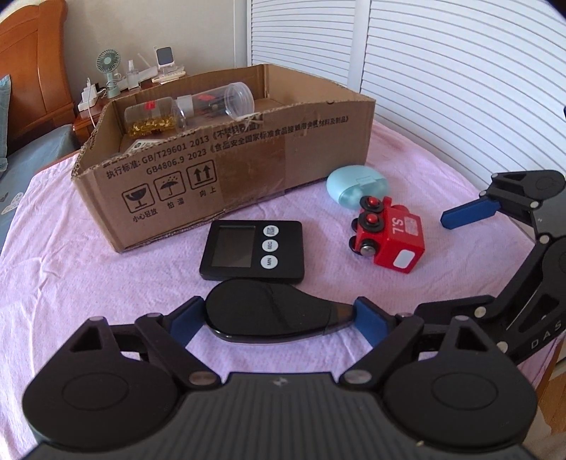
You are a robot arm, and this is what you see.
Operator: I'd like the distance from the camera to the cardboard box at (248, 177). Tell me briefly.
Robot: Approximately 199 mm.
Operator: What is the depth value of the pink cloth at (88, 276)? Tell me briefly.
Robot: I'd estimate 165 mm.
Operator: Give the depth of pixel (350, 113) relative to the camera. Tell me briefly.
Robot: Estimated at 202 mm.
Operator: Which is closer to where the photo was taken from, pixel (227, 64) or pixel (79, 255)? Tell me briefly.
Robot: Closer: pixel (79, 255)
Operator: Is it pixel (151, 189) or pixel (146, 344) that's farther from the camera? Tell me briefly.
Robot: Pixel (151, 189) is more distant.
Operator: What's the depth of pixel (466, 188) in this frame? Tell me briefly.
Robot: Pixel (466, 188) sits about 245 mm away.
